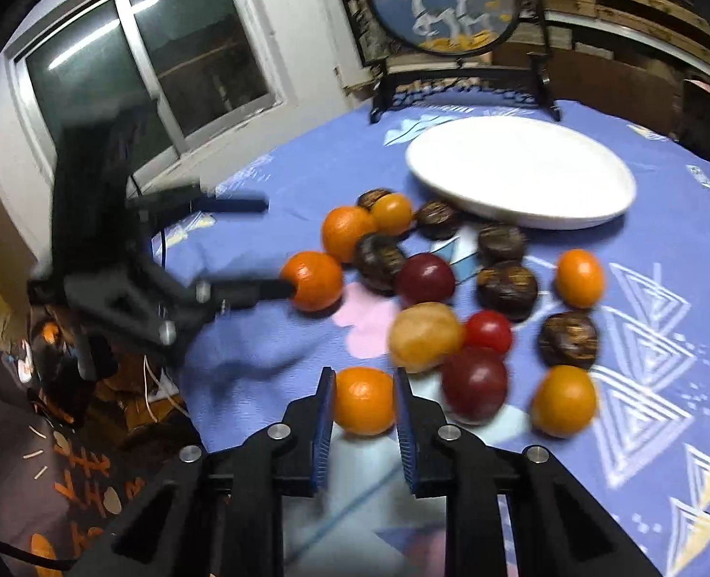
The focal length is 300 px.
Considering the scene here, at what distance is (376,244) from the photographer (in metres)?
0.204

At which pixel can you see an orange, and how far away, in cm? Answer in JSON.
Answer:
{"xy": [363, 399], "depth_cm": 12.8}

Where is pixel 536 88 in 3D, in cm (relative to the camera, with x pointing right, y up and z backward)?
(37.1, 42.5, -42.3)

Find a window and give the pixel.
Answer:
[147,56]

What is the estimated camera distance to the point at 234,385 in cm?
18.2

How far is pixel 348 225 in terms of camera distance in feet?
0.716

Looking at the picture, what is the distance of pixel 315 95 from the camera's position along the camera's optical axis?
1.290 m

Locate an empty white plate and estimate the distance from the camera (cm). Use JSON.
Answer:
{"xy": [521, 169], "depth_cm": 28.2}

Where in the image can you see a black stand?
[442, 10]

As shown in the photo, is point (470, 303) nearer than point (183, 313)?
No

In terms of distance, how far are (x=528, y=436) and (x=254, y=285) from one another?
0.158 m

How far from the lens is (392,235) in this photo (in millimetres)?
245

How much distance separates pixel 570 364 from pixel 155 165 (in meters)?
1.481

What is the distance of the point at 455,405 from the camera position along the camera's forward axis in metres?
0.126

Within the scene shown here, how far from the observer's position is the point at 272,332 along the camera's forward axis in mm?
212

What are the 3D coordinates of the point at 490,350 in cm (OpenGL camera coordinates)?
(6.5, -3.0, -13.0)

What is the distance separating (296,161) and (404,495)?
476 millimetres

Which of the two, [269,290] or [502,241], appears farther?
[502,241]

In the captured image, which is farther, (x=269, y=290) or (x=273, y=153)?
(x=273, y=153)

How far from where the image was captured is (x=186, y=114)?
1.032m

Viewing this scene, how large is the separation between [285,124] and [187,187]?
4.398 feet
